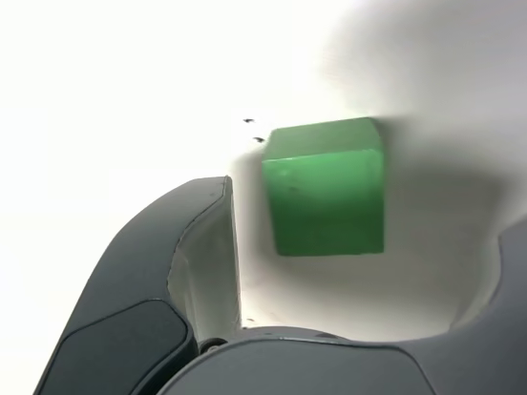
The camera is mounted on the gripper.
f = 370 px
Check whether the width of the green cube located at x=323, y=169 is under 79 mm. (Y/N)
Y.
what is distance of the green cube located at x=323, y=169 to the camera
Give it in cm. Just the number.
11.9
